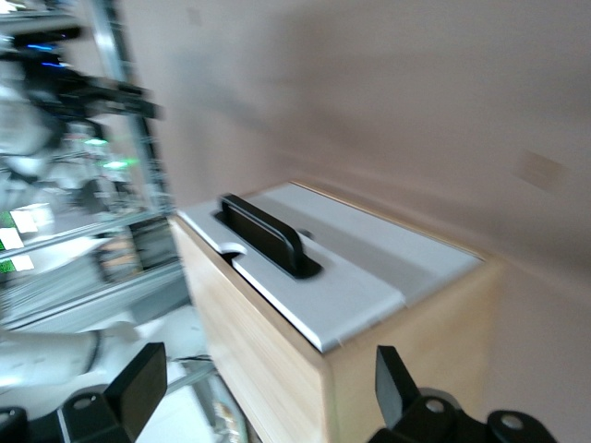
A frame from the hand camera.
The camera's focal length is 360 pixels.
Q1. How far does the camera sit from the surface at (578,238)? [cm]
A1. The camera is 26.0 cm from the surface at (578,238).

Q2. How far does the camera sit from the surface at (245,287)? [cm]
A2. The camera is 31.6 cm from the surface at (245,287).

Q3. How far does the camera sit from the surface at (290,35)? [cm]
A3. The camera is 47.8 cm from the surface at (290,35).

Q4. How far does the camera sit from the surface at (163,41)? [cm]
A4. The camera is 93.6 cm from the surface at (163,41).

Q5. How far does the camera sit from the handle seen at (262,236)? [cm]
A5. The camera is 34.3 cm from the handle seen at (262,236).

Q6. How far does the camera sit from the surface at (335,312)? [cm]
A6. The camera is 25.8 cm from the surface at (335,312).

